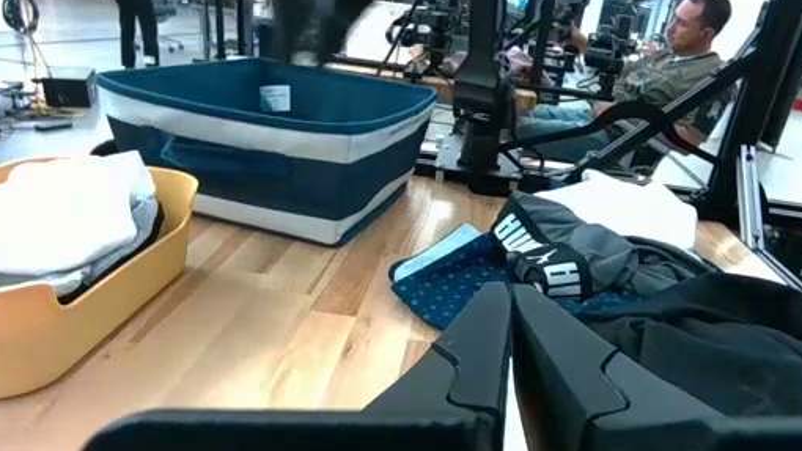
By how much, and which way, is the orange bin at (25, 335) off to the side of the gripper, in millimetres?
259 mm to the left

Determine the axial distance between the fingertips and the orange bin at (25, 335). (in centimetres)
15.0 cm

